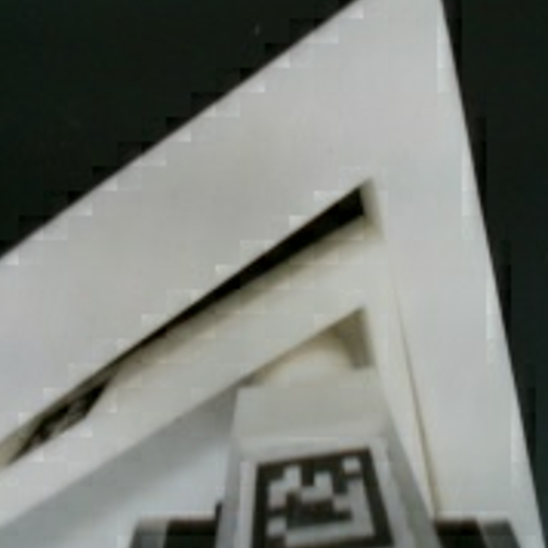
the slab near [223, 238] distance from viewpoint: 11 cm
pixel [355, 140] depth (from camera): 10 cm
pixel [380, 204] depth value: 10 cm
